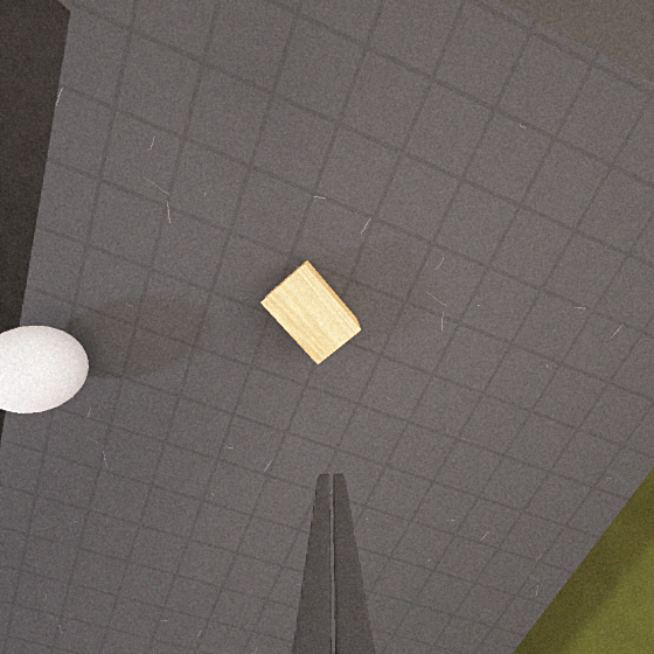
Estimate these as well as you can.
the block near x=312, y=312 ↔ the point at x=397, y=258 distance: 74 mm.
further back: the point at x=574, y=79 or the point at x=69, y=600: The point at x=69, y=600.
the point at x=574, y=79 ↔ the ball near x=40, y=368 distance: 369 mm.
